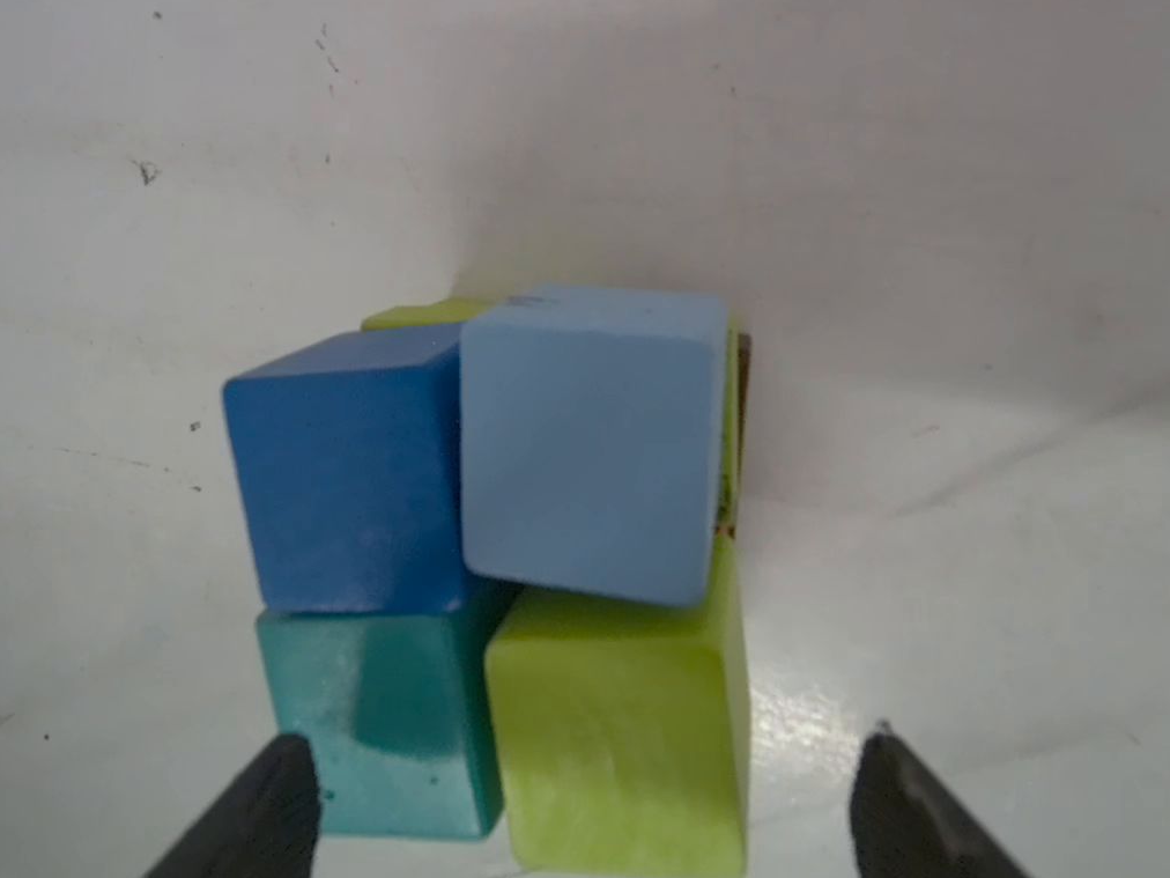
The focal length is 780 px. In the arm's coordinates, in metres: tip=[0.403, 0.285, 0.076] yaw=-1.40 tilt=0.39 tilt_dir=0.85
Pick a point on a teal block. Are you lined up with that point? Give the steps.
Teal block: at (390, 722)
Spot straight below the gripper: (576, 768)
Gap right in the image ≈ -0.026 m
Gap up in the image ≈ 0.001 m
Image right, in the arm's axes = (cos(yaw), sin(yaw)) = (cos(-1.40), sin(-1.40)) = (0.170, -0.985)
Image up, in the arm's axes = (-sin(yaw), cos(yaw)) = (0.985, 0.170)
Move = gap right · image right + gap up · image up = -0.026 · (0.170, -0.985) + 0.001 · (0.985, 0.170) = (-0.003, 0.026) m
New position = tip + move = (0.403, 0.285) + (-0.003, 0.026) = (0.400, 0.311) m
Distance to move = √((-0.003)² + 0.026²) = 0.026 m
Lined up (within 0.02 m)? 0.026 ≥ 0.02, so no
